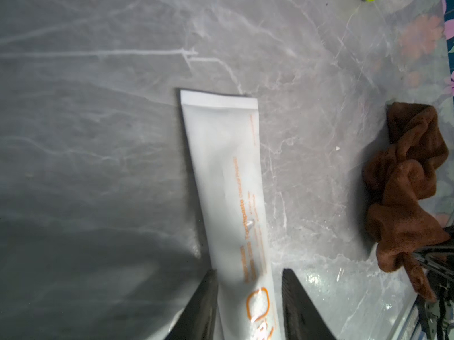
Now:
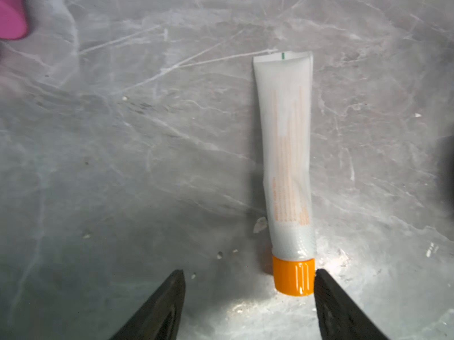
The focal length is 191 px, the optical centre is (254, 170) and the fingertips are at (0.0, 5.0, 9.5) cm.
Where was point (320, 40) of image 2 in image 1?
[255, 49]
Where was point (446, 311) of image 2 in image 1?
[345, 320]
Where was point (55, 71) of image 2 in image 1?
out of view
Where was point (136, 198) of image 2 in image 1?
out of view
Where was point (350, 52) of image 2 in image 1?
[286, 72]
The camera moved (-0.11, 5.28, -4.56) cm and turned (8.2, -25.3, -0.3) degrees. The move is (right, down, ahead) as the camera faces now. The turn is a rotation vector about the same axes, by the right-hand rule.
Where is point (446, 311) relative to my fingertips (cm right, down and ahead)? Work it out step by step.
Same point in image 1: (345, 320)
Lens distortion: small
Corrected for the turn = (345, 320) rotated by (-8.2, 25.3, 0.3) degrees = (525, 466)
Disparity in y = 466 - 311 = 155 px
Pixels from centre = 466 - 170 = 296 px
Depth = (focal length × move down - pixels from centre × move ahead) / disparity = (191 × 5.28 - 296 × (-4.56)) / 155 = (1008.48 - (-1349.76)) / 155 = 2358.24 / 155 = 15.2 cm
Right of the camera ≈ 15.4 cm
Down from the camera ≈ 10.6 cm
Offset = (right, down, depth) - fingertips = (15.4, 10.6, 15.2) - (0.0, 5.0, 9.5) = (15.4, 5.6, 5.7) cm
Would closing now pinch that exact spot? no
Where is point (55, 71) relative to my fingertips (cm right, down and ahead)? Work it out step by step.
Same point in image 1: out of view, so can't triangulate
Depth by eye ≈ 14.2 cm
Right of the camera ≈ -14.8 cm
Down from the camera ≈ -7.0 cm
Offset = (right, down, depth) - fingertips = (-14.8, -7.0, 14.2) - (0.0, 5.0, 9.5) = (-14.8, -12.0, 4.7) cm
Would closing now pinch that exact spot? no
